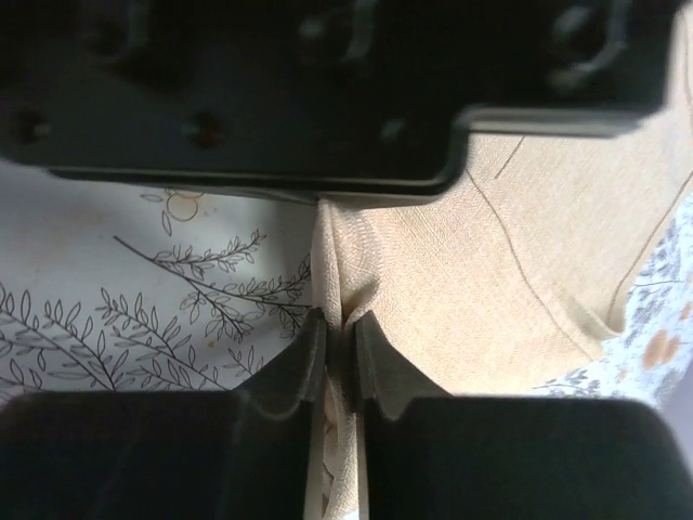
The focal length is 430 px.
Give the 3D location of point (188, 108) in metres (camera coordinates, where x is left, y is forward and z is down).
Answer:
(0.016, 0.044, -0.016)

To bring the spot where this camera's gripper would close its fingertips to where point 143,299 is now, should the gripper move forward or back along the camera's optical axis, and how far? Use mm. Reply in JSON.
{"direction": "back", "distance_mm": 24}

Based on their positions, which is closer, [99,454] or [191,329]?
[99,454]

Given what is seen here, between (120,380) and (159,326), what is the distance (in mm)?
20

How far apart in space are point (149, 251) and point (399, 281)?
0.313ft

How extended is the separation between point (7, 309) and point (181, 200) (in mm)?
51

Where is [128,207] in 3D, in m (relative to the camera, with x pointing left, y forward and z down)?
(0.060, 0.116, -0.016)

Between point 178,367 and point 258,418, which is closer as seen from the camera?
point 258,418

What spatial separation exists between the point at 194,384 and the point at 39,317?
1.97 inches

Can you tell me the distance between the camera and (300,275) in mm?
152

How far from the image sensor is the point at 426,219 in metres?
0.173

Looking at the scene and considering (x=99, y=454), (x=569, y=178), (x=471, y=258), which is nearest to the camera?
(x=99, y=454)

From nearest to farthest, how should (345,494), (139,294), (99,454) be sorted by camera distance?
(99,454)
(139,294)
(345,494)

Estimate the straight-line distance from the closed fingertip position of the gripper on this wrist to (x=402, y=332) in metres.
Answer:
0.046

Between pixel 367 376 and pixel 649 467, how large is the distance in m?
0.062

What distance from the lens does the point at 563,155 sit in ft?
0.686

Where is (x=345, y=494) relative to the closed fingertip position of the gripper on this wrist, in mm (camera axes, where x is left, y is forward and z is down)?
(-1, 6, 65)

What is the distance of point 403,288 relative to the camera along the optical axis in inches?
7.01

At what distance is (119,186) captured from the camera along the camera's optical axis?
0.371 feet

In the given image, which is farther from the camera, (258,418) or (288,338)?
(288,338)

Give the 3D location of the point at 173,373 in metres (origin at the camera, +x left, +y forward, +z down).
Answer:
(0.056, 0.137, 0.035)

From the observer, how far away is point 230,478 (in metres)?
0.040

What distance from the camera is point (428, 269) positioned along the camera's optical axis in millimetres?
182

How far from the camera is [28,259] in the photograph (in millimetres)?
107

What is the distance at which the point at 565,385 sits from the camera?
292 millimetres

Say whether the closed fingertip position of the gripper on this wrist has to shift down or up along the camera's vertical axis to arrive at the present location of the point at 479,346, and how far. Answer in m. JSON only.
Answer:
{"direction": "down", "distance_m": 0.022}

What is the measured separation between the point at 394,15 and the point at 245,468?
0.158 feet
